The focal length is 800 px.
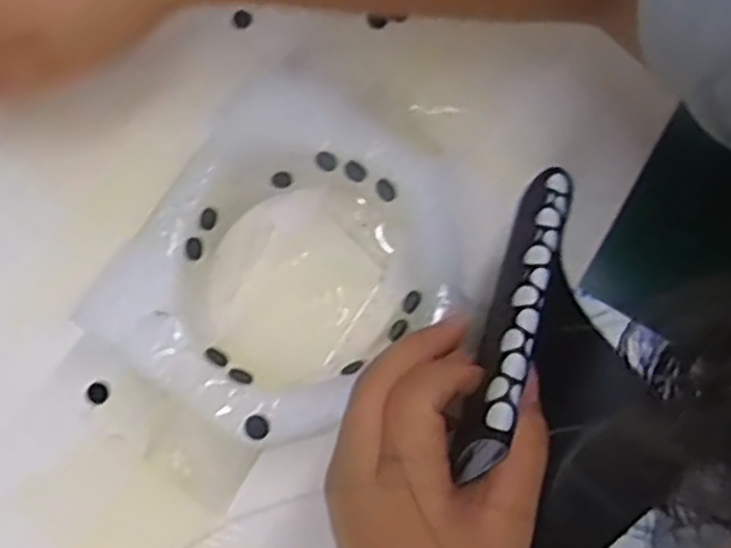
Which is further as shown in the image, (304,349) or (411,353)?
(304,349)

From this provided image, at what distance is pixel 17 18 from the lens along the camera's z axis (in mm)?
323

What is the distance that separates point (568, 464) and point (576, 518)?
0.90 inches

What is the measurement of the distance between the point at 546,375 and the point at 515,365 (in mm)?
102

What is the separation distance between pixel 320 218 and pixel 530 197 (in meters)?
0.110

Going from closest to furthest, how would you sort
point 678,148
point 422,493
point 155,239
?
point 422,493, point 155,239, point 678,148

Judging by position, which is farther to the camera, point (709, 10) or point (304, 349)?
point (304, 349)

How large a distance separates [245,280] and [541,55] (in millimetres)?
171

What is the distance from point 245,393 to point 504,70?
191 millimetres

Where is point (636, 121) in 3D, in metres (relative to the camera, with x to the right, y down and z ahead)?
(0.128, -0.072, 0.374)

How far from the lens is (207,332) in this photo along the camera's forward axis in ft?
1.120

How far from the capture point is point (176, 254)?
34.0 centimetres

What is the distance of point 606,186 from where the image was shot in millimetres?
402

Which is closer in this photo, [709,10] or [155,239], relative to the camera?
[709,10]

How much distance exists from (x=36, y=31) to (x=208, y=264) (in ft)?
0.383

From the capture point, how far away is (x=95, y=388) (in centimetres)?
36.2

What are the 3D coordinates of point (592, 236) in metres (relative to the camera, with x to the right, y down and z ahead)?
(0.119, -0.020, 0.415)

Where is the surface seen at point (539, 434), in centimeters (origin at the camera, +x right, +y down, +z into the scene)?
(6.1, 5.6, 27.9)

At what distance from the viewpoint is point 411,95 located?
0.396 m

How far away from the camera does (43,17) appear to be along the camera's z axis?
1.059 ft

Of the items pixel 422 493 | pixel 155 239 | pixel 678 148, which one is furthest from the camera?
pixel 678 148

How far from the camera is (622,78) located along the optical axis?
0.360 meters

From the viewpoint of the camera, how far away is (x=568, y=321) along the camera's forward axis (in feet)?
1.176
